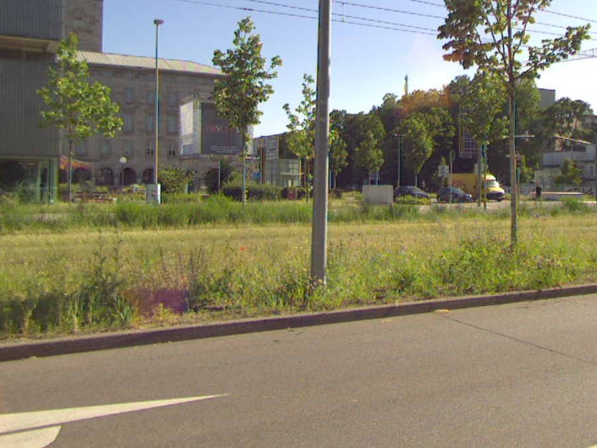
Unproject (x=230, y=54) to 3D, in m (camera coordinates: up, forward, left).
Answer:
(4.89, 19.44, 2.01)

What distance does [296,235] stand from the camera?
12906 mm

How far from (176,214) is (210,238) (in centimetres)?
480

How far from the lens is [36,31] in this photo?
34.3 metres

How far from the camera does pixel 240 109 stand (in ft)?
65.2

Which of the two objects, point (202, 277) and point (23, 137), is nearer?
point (202, 277)

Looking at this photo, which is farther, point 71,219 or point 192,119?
point 192,119

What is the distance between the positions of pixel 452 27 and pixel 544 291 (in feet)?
13.8

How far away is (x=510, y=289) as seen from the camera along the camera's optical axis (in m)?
7.83

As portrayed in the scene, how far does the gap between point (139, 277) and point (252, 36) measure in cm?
1219

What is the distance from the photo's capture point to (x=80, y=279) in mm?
8207

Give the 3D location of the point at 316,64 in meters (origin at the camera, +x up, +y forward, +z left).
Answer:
(1.70, 7.19, -0.20)

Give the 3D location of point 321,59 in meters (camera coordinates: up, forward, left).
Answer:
(1.76, 7.17, -0.26)

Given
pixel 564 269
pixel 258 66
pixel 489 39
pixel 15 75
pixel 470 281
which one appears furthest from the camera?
pixel 15 75

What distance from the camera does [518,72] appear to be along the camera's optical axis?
10227 mm

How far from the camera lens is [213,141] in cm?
5584

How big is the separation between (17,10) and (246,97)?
67.2 ft

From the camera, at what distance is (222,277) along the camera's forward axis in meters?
7.93

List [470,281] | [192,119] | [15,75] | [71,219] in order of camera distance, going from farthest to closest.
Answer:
[192,119] > [15,75] > [71,219] > [470,281]

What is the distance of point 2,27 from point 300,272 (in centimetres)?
3154

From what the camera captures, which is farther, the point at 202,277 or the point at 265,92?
the point at 265,92

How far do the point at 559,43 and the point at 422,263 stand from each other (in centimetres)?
418

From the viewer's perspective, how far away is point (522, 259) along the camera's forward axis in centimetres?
965
